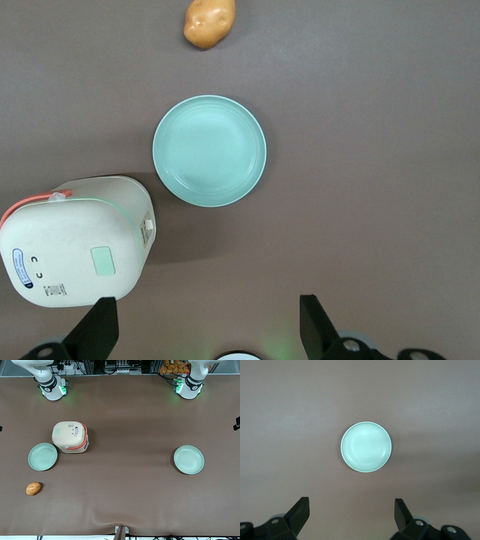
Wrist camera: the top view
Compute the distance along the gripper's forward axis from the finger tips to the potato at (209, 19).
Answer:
0.338 metres
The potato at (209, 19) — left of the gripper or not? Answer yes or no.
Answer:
yes
